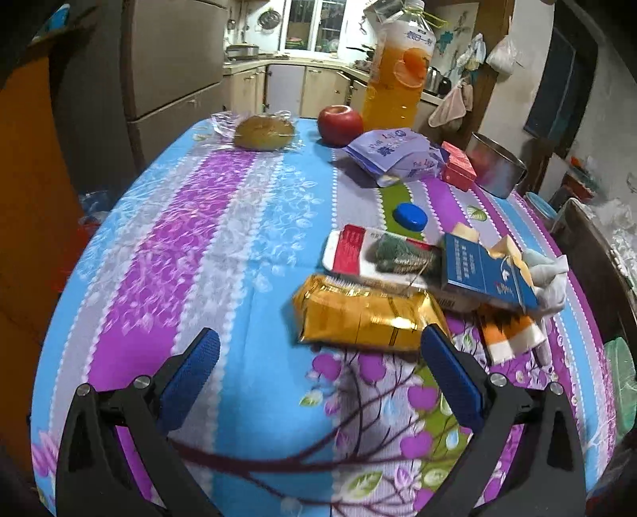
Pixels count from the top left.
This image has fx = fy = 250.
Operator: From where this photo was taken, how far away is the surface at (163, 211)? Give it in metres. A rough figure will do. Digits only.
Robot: 0.22
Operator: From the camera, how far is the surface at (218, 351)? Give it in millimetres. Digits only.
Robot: 109
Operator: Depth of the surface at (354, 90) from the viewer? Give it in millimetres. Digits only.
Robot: 1333
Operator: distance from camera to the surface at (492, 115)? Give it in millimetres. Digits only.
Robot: 915
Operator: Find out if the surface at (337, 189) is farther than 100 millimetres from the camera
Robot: yes
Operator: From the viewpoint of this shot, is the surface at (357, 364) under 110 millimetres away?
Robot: no
